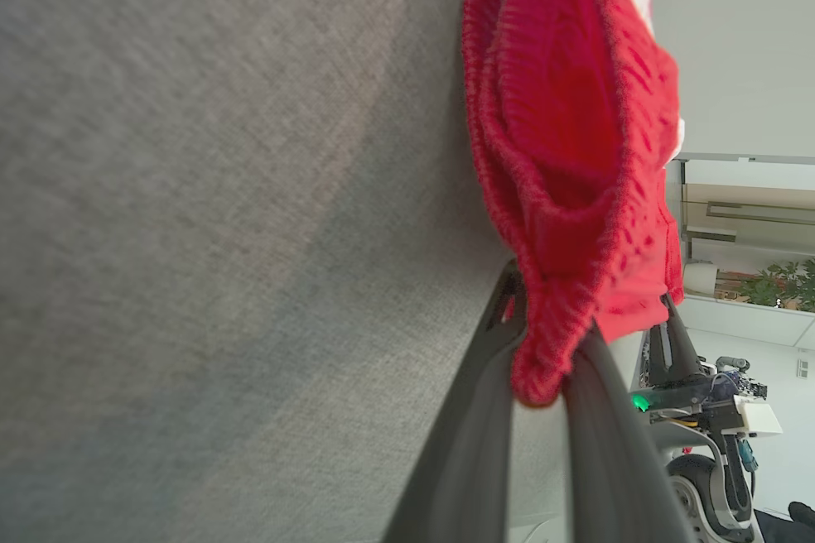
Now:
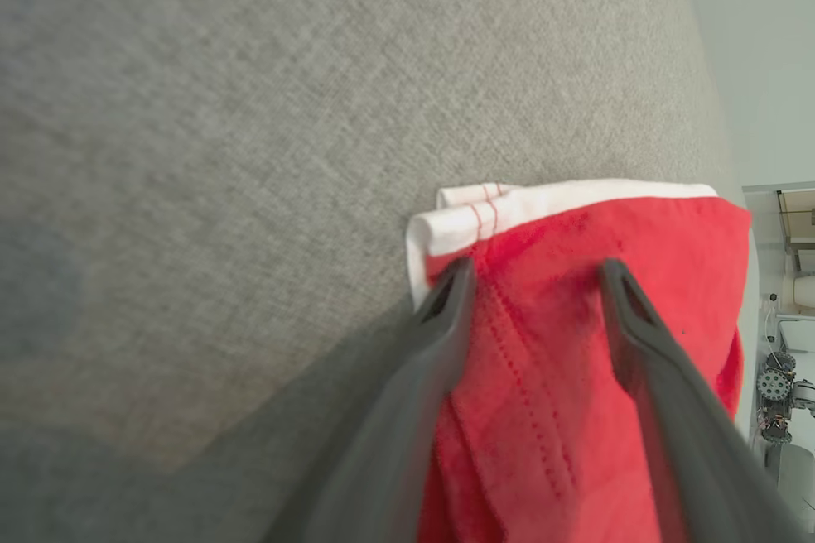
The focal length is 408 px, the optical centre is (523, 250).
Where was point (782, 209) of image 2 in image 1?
[684, 199]
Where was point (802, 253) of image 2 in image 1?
[694, 241]
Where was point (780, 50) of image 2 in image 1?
[709, 18]
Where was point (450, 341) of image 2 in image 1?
moved
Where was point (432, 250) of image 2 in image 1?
moved
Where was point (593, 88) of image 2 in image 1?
out of view
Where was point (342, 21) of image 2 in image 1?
out of view
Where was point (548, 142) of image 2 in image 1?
out of view
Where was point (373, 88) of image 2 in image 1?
out of view
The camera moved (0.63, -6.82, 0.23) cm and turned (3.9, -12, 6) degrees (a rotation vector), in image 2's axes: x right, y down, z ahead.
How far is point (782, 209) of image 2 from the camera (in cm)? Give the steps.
Same point in image 1: (684, 199)
Lens distortion: small
Without the rotation = (684, 199) rotated by (-3.9, 12, -6) degrees = (786, 200)
Parallax in y = 200 - 209 = -9 px, too small to triangulate
Estimated depth ≈ 319.3 cm
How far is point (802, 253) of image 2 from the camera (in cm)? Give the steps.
Same point in image 1: (694, 241)
Lens distortion: small
Without the rotation = (694, 241) rotated by (-3.9, 12, -6) degrees = (805, 245)
Parallax in y = 245 - 253 = -8 px, too small to triangulate
Estimated depth ≈ 339.4 cm
